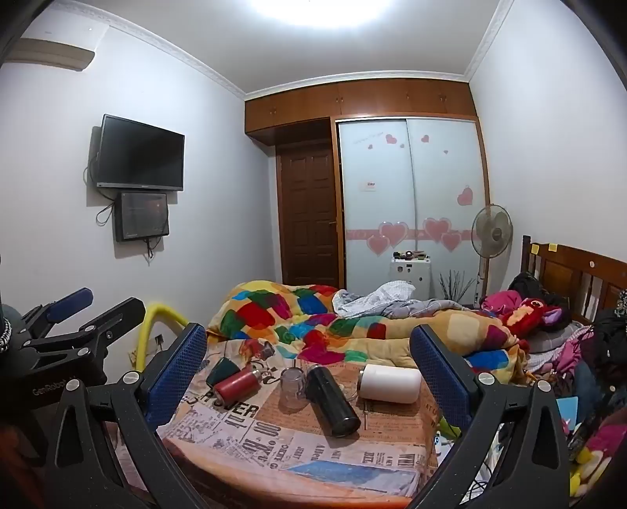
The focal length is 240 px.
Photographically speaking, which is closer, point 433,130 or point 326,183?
point 433,130

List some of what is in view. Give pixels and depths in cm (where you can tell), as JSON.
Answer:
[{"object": "dark green cup", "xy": [222, 370], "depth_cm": 56.2}, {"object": "red bottle", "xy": [237, 386], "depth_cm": 52.0}, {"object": "clear glass", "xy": [293, 388]}, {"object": "black flask", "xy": [333, 396], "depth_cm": 45.1}, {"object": "white tumbler", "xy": [390, 383], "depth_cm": 45.1}]

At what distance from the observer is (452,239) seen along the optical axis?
6.719 ft

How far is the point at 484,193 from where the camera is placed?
186.2 centimetres

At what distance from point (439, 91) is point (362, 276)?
219.0 cm

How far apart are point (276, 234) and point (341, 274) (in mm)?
1239

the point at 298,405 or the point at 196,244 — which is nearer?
the point at 298,405

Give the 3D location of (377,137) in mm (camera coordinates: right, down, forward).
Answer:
(716, -1217, 2140)

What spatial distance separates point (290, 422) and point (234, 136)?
2647 millimetres

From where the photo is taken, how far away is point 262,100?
2375mm

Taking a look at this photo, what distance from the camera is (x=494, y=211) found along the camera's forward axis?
1.45 metres

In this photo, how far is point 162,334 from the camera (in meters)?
1.46

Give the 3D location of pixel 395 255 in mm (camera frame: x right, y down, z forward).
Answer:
(806, -28, 2074)

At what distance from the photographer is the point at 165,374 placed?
73mm

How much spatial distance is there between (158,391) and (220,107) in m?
2.64

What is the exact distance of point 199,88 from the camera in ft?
5.45

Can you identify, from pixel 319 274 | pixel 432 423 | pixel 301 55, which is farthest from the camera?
pixel 319 274

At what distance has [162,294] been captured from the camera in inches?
58.50
